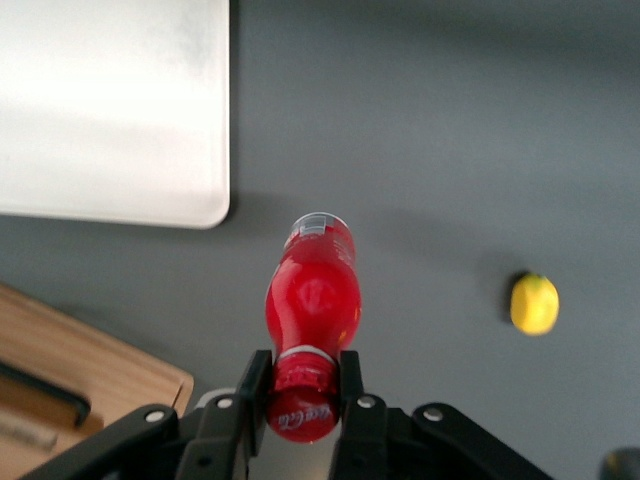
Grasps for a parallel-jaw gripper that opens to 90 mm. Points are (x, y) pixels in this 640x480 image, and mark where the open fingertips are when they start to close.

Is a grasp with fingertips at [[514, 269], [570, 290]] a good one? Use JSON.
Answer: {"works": false, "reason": "slips"}

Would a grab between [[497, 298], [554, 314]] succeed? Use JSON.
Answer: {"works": true}

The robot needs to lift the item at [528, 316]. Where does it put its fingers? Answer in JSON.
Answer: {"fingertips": [[498, 296], [562, 278]]}

